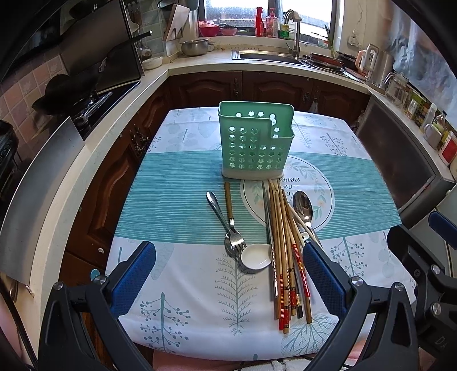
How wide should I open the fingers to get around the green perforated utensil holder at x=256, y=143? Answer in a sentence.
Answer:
The breadth of the green perforated utensil holder at x=256, y=143 is about 12.2 cm.
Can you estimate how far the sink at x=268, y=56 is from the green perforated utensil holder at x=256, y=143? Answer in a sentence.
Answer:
The real-world distance between the green perforated utensil holder at x=256, y=143 and the sink at x=268, y=56 is approximately 98.6 cm.
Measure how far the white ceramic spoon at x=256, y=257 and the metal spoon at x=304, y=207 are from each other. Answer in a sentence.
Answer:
Measured in 3D, the distance from the white ceramic spoon at x=256, y=257 to the metal spoon at x=304, y=207 is 12.6 cm.
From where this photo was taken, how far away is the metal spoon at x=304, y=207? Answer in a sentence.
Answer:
The metal spoon at x=304, y=207 sits 29.7 cm from the camera.
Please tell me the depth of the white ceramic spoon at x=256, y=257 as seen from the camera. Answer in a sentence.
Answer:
Along the camera's viewing axis, the white ceramic spoon at x=256, y=257 is 26.1 cm out.
